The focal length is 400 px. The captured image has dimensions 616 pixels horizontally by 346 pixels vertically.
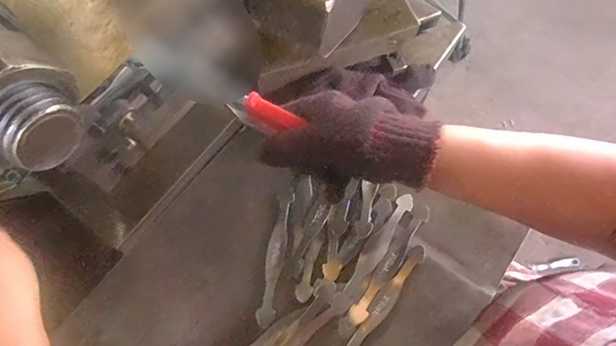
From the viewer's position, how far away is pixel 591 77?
4.674ft

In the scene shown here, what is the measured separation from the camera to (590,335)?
223 millimetres

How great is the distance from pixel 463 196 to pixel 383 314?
0.143 m

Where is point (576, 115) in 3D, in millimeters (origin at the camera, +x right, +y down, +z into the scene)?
(937, -200, 1387)

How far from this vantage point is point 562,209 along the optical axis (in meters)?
0.326

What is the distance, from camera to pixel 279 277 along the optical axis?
1.360 ft

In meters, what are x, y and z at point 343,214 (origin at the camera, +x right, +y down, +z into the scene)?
(0.039, 0.045, 0.434)

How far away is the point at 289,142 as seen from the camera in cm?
32.5

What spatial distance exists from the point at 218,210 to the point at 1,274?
0.229 meters

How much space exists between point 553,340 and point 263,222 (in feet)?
0.974

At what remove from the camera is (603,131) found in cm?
137.6

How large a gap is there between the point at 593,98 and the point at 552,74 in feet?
0.542

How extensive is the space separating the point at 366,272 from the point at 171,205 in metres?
0.228

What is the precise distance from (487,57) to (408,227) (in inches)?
47.88

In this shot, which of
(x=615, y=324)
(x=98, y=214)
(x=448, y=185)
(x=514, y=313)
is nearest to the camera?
(x=615, y=324)

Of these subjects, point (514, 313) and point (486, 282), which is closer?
point (514, 313)

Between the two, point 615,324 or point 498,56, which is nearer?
point 615,324

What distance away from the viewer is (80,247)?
1.341 feet

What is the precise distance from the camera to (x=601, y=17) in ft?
5.388

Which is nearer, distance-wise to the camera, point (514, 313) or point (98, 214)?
point (514, 313)

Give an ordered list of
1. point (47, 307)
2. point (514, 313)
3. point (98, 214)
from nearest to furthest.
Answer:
point (514, 313) < point (47, 307) < point (98, 214)

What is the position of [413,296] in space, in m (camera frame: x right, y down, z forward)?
(0.105, 0.124, 0.399)

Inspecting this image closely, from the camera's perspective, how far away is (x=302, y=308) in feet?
1.309
